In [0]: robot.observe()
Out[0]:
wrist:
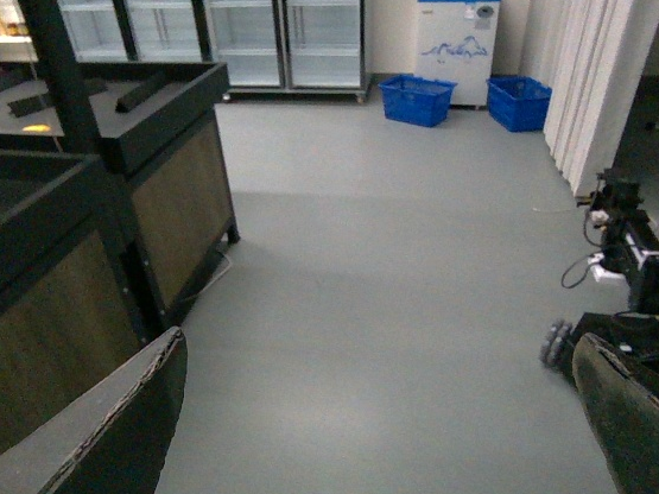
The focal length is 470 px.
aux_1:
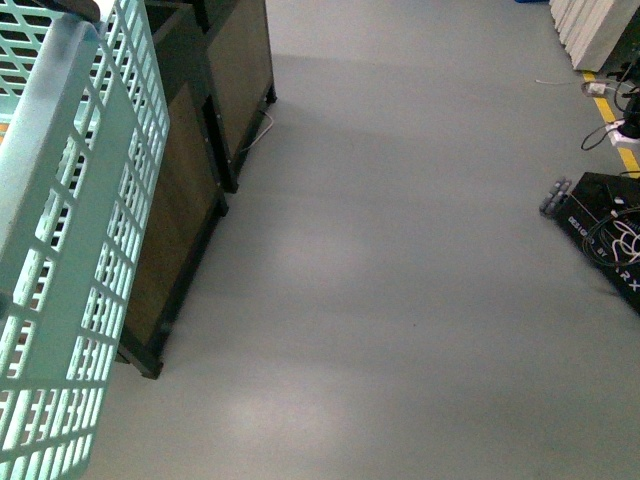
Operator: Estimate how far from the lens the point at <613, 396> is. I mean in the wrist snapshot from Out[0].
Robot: about 3.4 inches
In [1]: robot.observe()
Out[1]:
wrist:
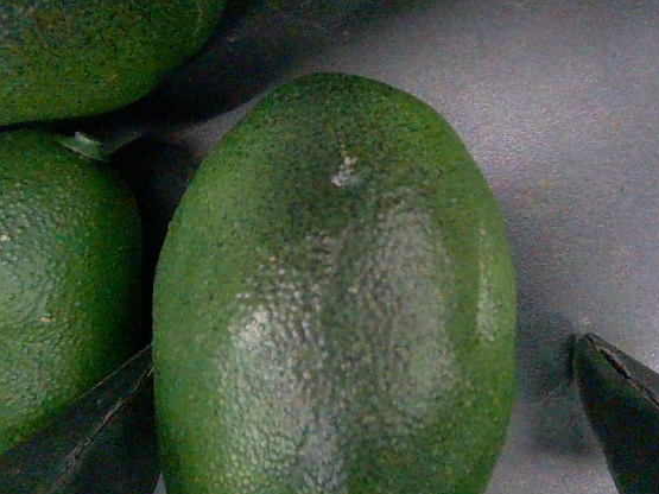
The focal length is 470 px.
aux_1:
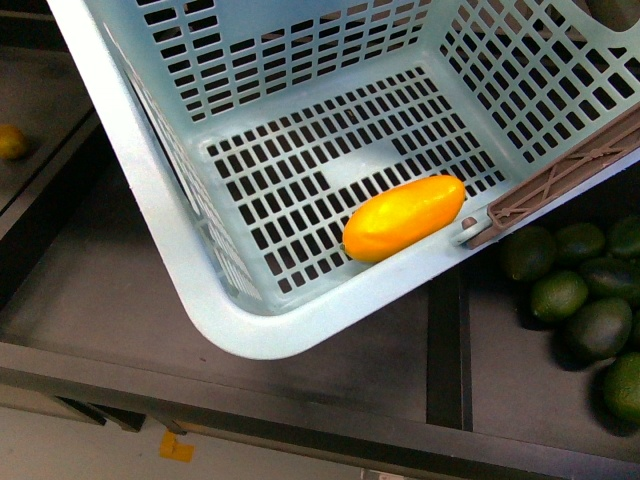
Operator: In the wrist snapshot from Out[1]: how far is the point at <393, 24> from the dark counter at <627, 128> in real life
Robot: about 2.1 inches
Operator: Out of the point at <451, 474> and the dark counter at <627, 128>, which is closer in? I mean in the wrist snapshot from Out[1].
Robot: the point at <451, 474>
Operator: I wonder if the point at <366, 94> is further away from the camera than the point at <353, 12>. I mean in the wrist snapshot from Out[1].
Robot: no
